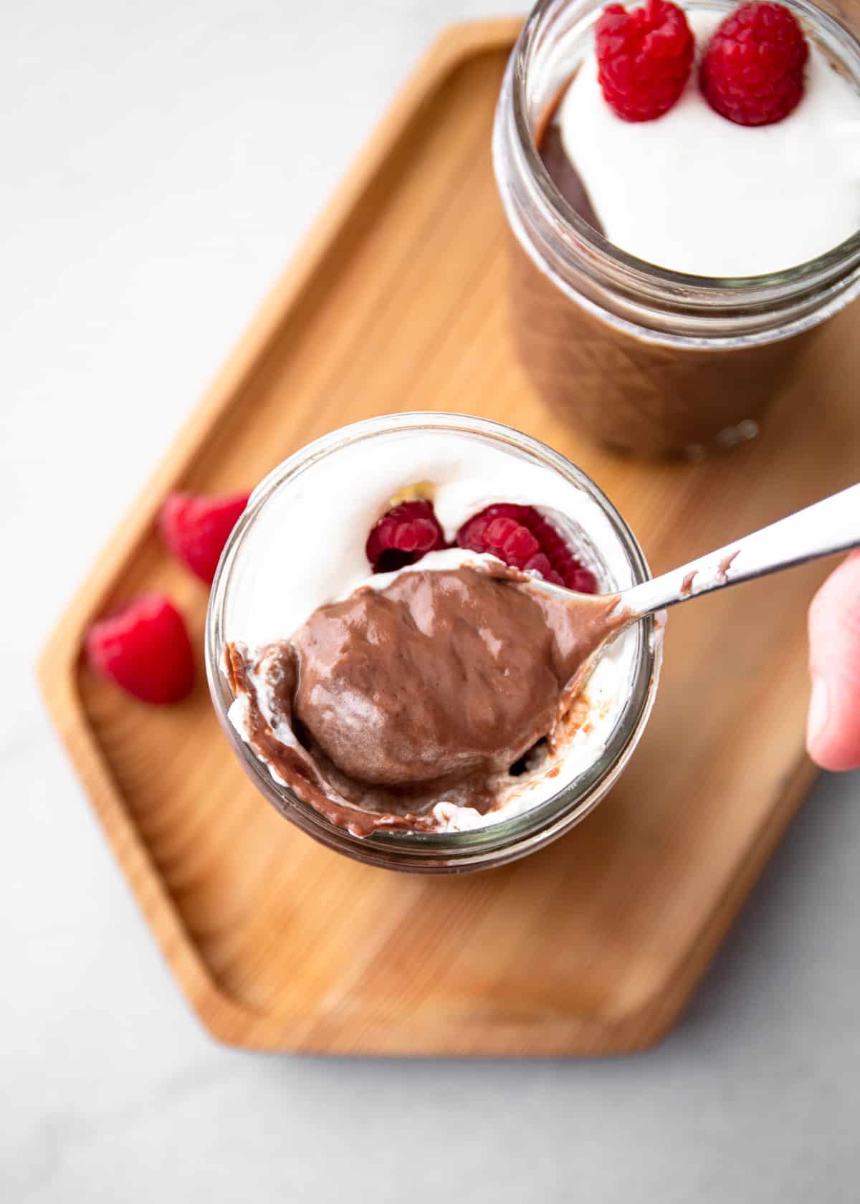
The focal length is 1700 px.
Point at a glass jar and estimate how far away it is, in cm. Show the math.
Pixel: (596, 554)
Endpoints: (318, 442), (553, 839)
Span in pixels = sqrt((553 - 318)^2 + (839 - 442)^2) = 461 px
Real span ≈ 7.7 cm
Depth = focal length * real span / span in pixels = 1700 * 7.7 / 461 = 28.4 cm
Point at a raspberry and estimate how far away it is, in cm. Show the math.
Pixel: (527, 545)
Endpoints: (472, 517), (596, 582)
Span in pixels = sqrt((596 - 472)^2 + (582 - 517)^2) = 140 px
Real span ≈ 2.3 cm
Depth = focal length * real span / span in pixels = 1700 * 2.3 / 140 = 27.9 cm
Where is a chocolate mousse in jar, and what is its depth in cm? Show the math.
Pixel: (426, 644)
Endpoints: (362, 424), (495, 865)
Span in pixels = sqrt((495 - 362)^2 + (865 - 424)^2) = 461 px
Real span ≈ 7.4 cm
Depth = focal length * real span / span in pixels = 1700 * 7.4 / 461 = 27.3 cm
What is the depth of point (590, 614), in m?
0.271
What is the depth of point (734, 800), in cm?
33.7
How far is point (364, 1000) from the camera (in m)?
0.337
